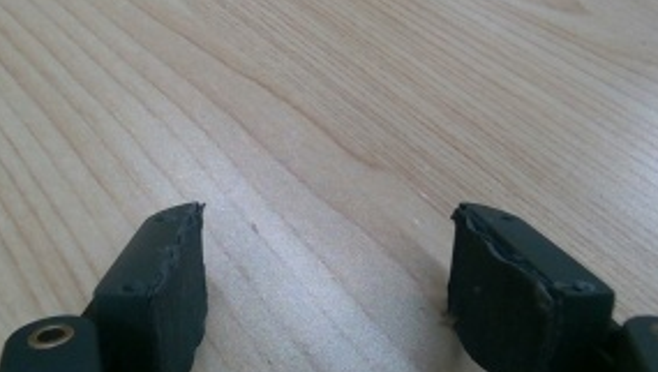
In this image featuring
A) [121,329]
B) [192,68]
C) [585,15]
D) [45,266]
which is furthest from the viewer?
[585,15]

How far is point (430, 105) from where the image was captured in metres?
0.142

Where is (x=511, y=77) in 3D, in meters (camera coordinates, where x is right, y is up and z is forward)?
(0.052, 0.031, 0.150)

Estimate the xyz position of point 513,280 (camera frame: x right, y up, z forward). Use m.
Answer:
(0.027, -0.014, 0.074)

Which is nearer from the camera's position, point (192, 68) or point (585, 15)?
point (192, 68)

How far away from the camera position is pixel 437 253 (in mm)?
117

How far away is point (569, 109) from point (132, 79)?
122 millimetres

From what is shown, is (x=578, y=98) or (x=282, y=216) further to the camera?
(x=578, y=98)

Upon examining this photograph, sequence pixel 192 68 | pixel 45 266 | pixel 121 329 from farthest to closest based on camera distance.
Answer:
pixel 192 68 → pixel 45 266 → pixel 121 329

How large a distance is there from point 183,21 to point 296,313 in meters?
0.100

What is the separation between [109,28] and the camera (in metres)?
0.151

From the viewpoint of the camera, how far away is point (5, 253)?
0.108m

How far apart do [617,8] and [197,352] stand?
166 mm

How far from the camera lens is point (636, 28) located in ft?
0.543

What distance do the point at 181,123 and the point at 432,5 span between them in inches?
3.52

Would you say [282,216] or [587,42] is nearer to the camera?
[282,216]

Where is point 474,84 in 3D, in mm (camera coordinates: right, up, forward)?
(41, 29, 147)

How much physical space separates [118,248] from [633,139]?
134 millimetres

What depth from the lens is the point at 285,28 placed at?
156 mm

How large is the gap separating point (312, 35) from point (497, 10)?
0.197ft

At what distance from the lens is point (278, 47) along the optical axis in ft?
0.496

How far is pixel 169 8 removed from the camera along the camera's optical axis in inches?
6.23

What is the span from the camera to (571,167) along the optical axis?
0.133 m
